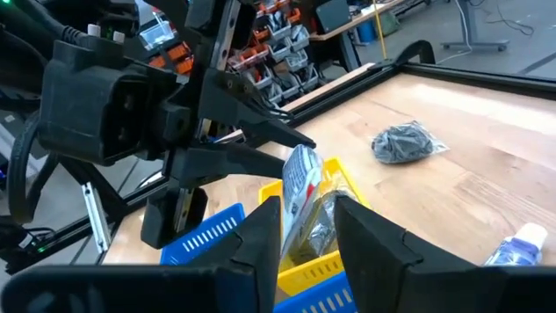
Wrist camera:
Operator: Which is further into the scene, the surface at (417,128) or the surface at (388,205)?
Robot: the surface at (417,128)
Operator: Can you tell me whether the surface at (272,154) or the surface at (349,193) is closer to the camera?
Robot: the surface at (349,193)
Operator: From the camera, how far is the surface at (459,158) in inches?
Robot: roughly 13.7 inches
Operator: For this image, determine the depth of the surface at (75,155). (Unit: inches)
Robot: roughly 5.5 inches
